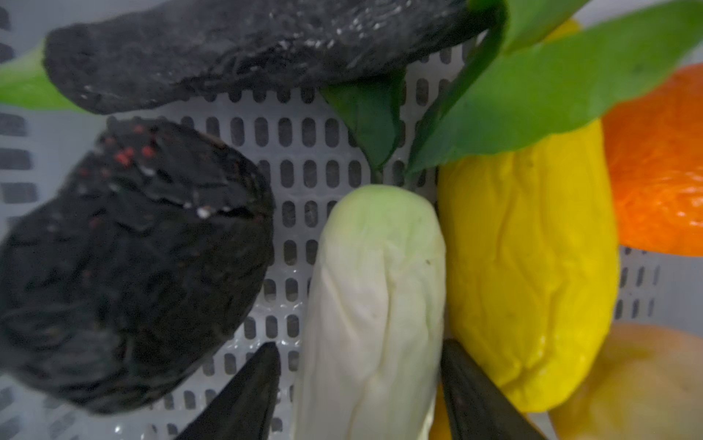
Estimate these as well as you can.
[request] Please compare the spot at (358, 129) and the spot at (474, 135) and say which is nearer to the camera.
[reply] It looks like the spot at (474, 135) is nearer.
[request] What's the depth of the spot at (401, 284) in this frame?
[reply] 6.9 cm from the camera.
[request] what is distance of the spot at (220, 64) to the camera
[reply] Depth: 7.1 cm.
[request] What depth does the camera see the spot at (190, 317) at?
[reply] Roughly 6.1 cm from the viewpoint.
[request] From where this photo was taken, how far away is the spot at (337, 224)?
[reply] 7.0 cm or so.
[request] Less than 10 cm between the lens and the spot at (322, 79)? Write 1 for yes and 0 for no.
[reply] 1
